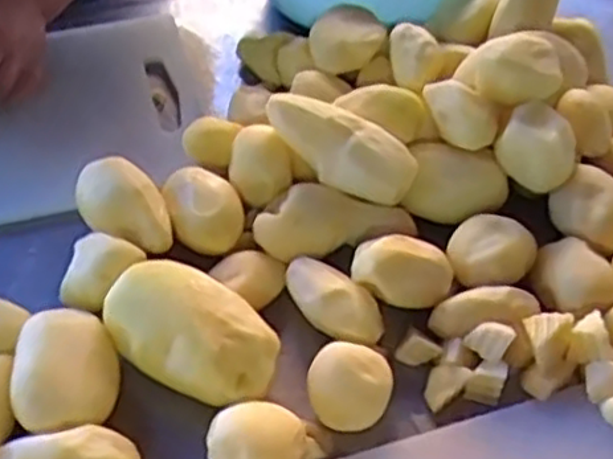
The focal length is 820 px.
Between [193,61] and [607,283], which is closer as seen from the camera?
[607,283]

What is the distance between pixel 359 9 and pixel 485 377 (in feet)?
1.208

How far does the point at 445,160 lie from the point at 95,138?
32.3 cm

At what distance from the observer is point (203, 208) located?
0.636 metres

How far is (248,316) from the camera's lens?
56.1 centimetres

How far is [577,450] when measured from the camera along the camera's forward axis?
1.753 feet

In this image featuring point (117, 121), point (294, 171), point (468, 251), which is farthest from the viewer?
point (117, 121)

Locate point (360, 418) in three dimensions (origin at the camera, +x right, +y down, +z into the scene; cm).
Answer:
(3.6, 12.7, 54.3)

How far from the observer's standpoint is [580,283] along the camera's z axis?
0.583 metres

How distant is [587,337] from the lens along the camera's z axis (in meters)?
0.562

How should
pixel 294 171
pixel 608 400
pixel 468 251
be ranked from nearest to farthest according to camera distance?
pixel 608 400
pixel 468 251
pixel 294 171

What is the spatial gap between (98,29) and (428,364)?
0.520 metres

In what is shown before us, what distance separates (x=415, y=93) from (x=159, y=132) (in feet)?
0.792

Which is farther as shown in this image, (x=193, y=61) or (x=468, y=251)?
(x=193, y=61)

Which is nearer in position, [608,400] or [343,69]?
[608,400]

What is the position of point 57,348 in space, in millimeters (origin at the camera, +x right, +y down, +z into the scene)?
(-169, 81, 552)

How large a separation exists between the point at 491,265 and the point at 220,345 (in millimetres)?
210

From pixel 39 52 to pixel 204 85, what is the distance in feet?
0.529

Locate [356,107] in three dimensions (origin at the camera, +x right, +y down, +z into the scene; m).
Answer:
(0.042, -0.101, 0.678)

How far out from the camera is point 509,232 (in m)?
0.610

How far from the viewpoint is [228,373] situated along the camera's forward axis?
1.780 feet

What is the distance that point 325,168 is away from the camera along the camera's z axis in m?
0.663

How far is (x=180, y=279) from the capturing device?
572 mm
